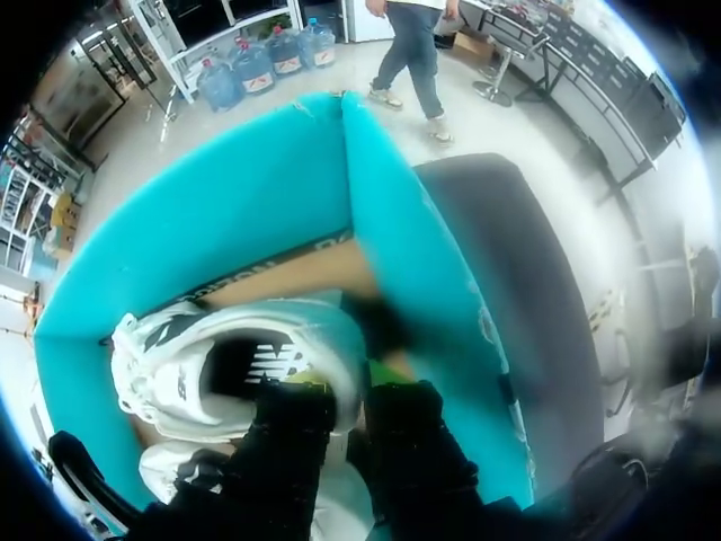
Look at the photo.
Query: In this picture, how far from the camera is the spot at pixel (214, 134) in inches? Digits only.
Result: 50.9
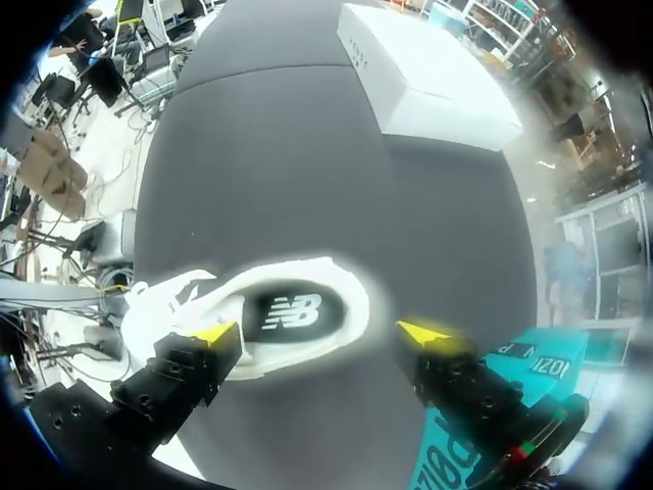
Query: In this picture, how far from the camera is the spot at pixel (474, 154) in inches? Digits only.
Result: 11.6
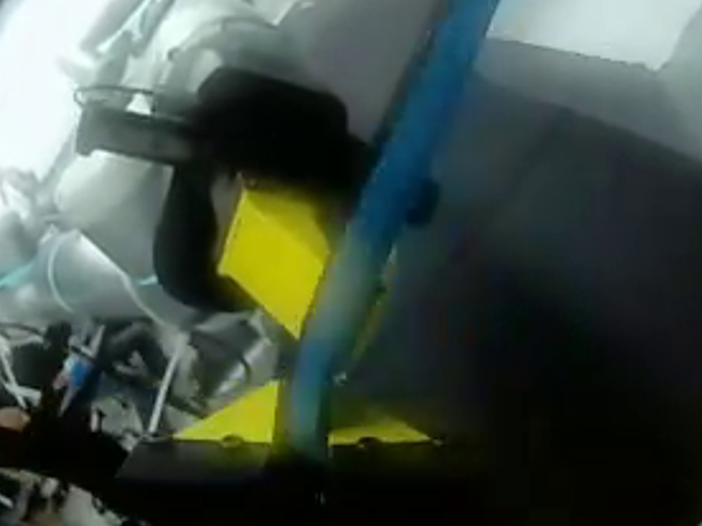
Query: In this picture, how far from the camera is the spot at pixel (90, 204) in inches? Digits only.
Result: 13.5
